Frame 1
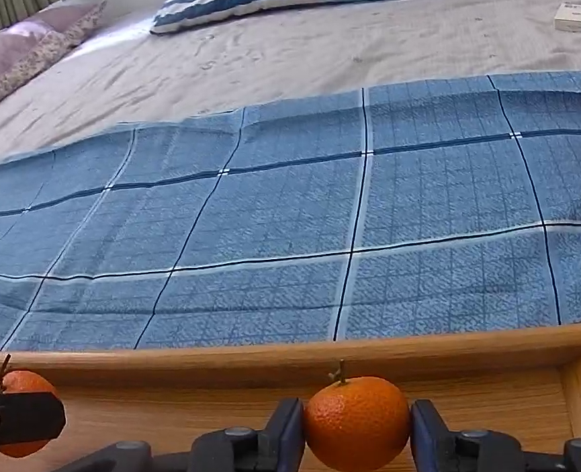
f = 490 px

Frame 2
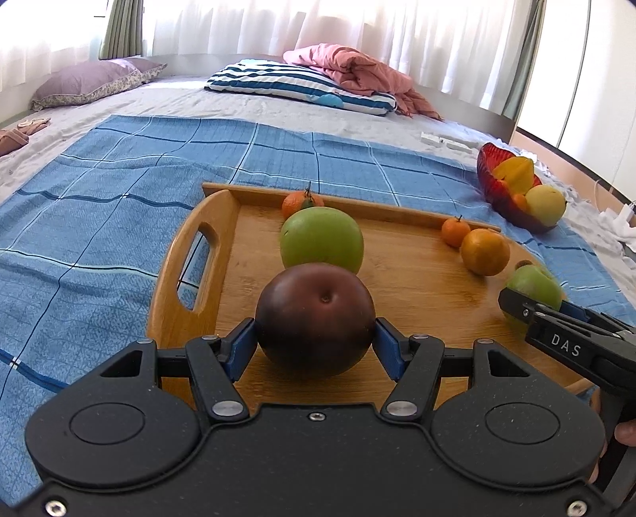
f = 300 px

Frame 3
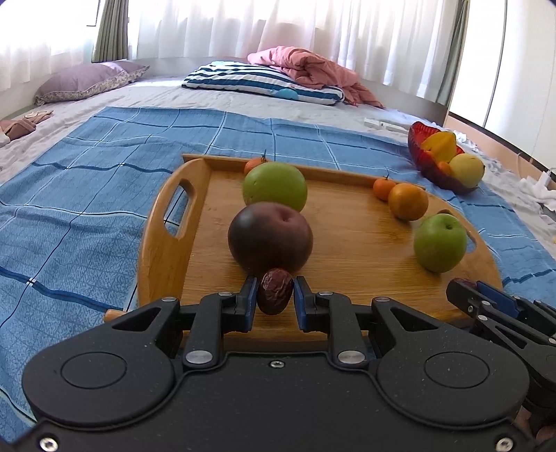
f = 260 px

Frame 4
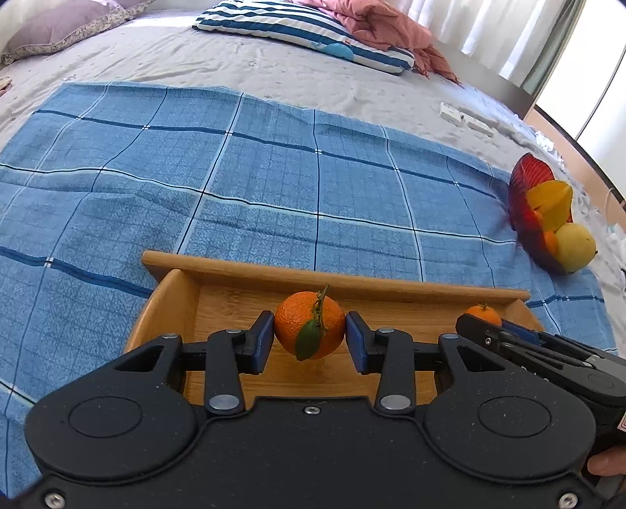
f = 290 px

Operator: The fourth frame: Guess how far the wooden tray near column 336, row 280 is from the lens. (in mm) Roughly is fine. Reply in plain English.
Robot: It's 208 millimeters away.
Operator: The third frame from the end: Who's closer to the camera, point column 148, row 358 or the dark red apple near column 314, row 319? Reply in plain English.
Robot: Point column 148, row 358 is closest.
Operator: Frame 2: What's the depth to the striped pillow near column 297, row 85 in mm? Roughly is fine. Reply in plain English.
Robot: That's 912 millimeters.
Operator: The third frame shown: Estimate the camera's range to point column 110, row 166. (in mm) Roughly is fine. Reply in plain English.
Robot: I'd say 310 millimeters.
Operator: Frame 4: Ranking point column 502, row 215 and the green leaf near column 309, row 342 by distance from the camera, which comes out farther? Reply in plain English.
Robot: Point column 502, row 215, by depth.
